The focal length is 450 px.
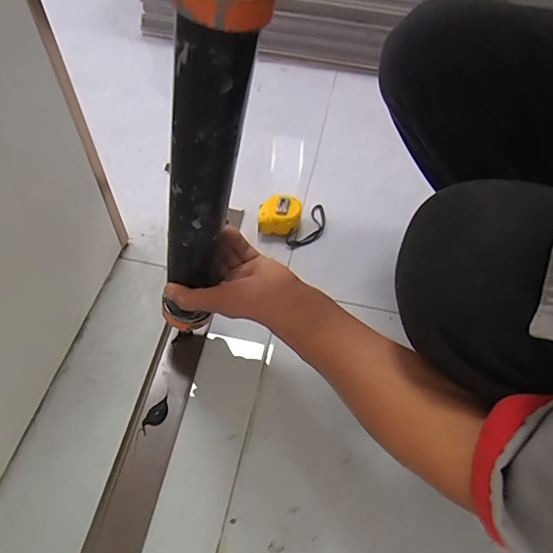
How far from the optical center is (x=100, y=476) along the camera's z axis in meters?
0.492

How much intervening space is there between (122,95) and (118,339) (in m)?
0.566

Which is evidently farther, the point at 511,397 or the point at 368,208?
the point at 368,208

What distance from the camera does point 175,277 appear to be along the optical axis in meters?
0.464

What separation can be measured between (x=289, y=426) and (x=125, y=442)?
190 millimetres

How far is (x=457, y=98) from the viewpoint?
45.2 centimetres

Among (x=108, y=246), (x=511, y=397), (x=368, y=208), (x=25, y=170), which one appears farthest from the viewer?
(x=368, y=208)

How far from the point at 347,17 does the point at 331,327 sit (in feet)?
2.661

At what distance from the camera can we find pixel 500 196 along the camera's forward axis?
0.926 feet

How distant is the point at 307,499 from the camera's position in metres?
0.487

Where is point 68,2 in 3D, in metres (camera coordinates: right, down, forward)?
(-0.537, -0.708, 1.154)

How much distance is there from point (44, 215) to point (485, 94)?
1.637 feet

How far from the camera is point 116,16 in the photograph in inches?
46.56

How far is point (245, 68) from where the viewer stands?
0.283m

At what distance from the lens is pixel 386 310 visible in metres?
0.629

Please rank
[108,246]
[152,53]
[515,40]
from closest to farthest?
[515,40] → [108,246] → [152,53]

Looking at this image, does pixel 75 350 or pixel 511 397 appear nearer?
pixel 511 397

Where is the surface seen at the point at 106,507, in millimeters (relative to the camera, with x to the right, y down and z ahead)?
(-178, 243, 469)

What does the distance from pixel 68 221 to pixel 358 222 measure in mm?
434

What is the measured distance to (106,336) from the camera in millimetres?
591

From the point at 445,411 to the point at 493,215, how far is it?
0.139 m

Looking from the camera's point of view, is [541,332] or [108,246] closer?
[541,332]

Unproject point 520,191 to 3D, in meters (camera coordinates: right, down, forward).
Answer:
(0.156, -0.055, 0.286)
